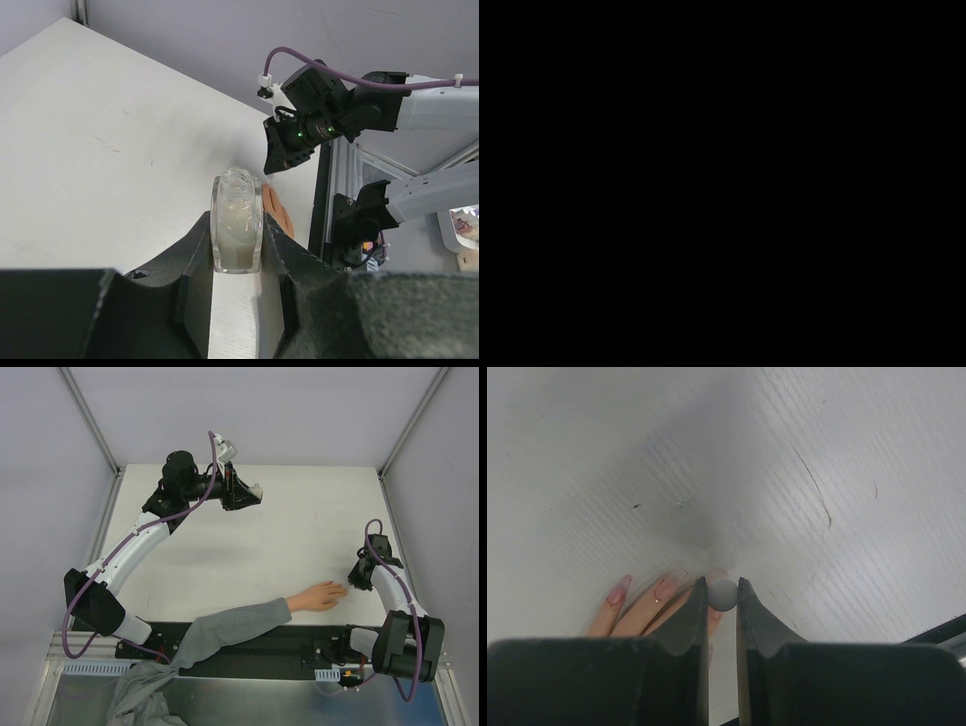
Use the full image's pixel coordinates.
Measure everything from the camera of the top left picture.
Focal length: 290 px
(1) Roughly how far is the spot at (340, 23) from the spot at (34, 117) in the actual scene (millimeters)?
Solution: About 618 mm.
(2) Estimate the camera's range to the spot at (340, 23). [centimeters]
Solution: About 60.0 cm.
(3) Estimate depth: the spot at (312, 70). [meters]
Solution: About 0.405 m.
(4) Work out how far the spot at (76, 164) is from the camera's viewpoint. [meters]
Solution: About 0.502 m.
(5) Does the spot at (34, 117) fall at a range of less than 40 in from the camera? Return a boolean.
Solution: True
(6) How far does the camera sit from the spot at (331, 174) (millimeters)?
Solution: About 716 mm.
